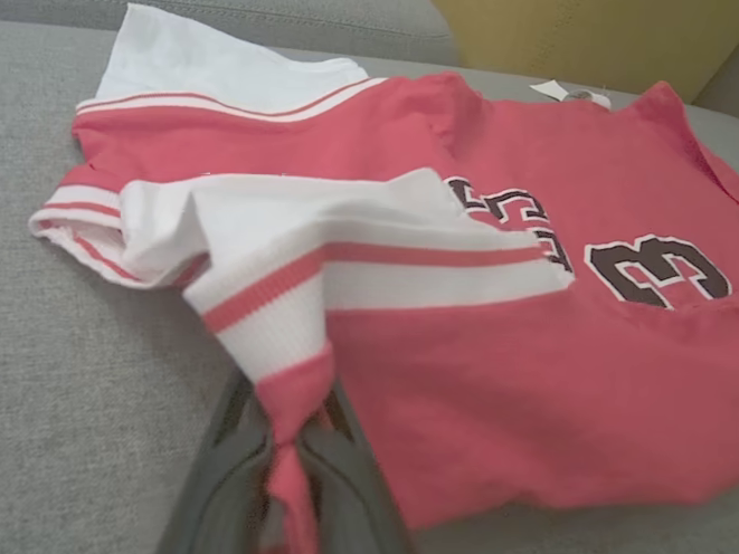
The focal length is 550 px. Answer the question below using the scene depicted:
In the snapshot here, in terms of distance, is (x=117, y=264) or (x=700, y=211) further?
(x=700, y=211)

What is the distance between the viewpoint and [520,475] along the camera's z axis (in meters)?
0.14

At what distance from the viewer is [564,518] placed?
161mm

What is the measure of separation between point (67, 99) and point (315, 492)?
22.0cm

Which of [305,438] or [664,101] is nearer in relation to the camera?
[305,438]

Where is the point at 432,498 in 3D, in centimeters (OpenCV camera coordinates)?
(1.4, 5.2, 12.7)

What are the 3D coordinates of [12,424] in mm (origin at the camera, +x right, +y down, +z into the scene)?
(-86, 36, 119)

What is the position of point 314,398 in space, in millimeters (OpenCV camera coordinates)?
(-8, 18, 82)

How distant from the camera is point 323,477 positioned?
7.3 cm

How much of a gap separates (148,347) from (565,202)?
8.32 inches

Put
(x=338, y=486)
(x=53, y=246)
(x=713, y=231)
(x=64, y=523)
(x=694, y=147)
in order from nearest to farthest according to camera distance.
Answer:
(x=338, y=486)
(x=64, y=523)
(x=53, y=246)
(x=713, y=231)
(x=694, y=147)

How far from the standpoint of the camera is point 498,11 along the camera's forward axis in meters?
0.66

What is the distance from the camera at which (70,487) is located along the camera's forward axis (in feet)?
0.38

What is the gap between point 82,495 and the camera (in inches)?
4.52

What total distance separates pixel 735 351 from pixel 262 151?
7.79 inches

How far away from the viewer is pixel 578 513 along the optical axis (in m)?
0.16

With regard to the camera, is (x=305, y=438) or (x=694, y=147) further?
(x=694, y=147)

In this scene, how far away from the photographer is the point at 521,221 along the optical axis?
0.784 feet

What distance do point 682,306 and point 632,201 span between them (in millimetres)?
85

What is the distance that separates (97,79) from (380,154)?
138 mm

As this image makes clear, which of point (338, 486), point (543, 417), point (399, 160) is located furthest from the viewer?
point (399, 160)

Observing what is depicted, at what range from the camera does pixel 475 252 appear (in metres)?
0.13

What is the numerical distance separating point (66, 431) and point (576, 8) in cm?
63.9
